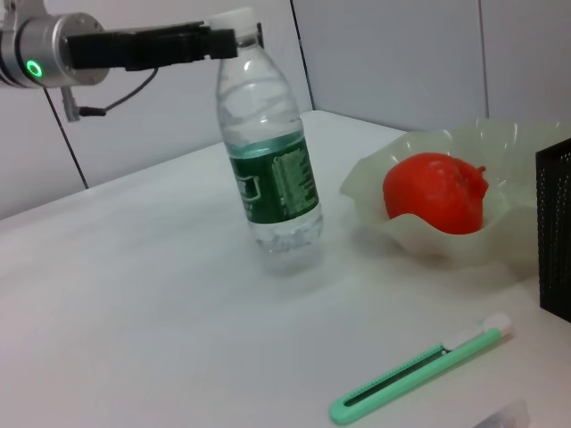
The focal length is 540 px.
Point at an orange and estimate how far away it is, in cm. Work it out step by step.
Pixel: (437, 191)
Endpoints: (385, 178), (482, 203)
Size in pixels = √((482 − 385)² + (203 − 178)²) = 100 px
True size ≈ 8.3 cm
Distance = focal length × true size ÷ size in pixels = 540 × 8.3 ÷ 100 = 44.8 cm
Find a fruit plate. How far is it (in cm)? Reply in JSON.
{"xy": [500, 144], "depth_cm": 52.3}
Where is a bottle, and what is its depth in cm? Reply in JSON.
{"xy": [272, 170], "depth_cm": 40.9}
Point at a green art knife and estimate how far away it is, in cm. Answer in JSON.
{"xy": [419, 369], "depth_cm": 32.2}
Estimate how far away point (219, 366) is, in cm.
37.8
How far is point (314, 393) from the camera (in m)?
0.335
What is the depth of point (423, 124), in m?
0.705
